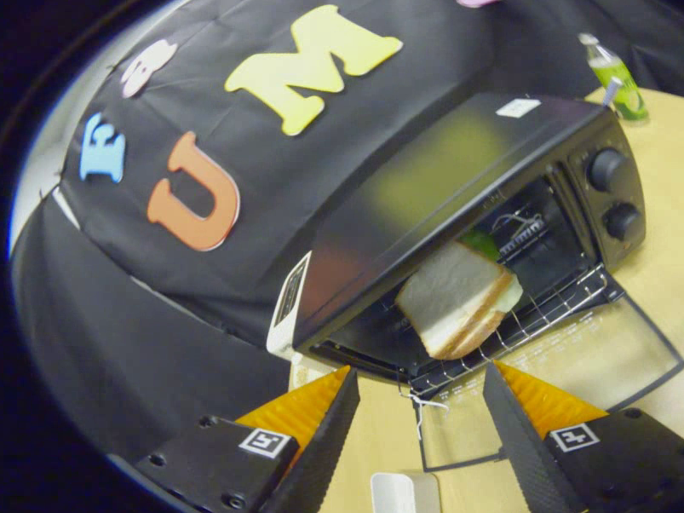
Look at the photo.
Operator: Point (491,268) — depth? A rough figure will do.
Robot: About 21 centimeters.
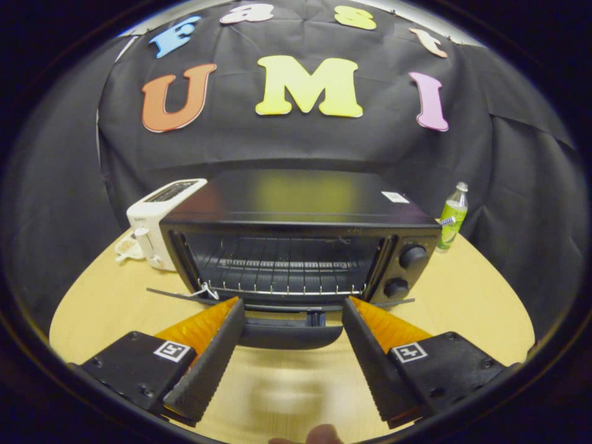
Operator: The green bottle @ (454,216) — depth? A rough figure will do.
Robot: About 36 centimeters.
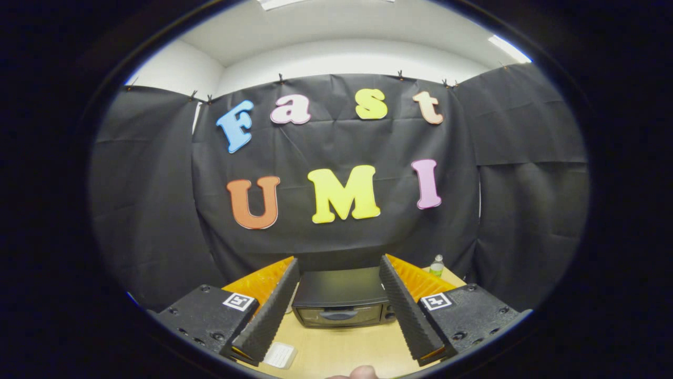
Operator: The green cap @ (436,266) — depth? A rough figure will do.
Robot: About 55 centimeters.
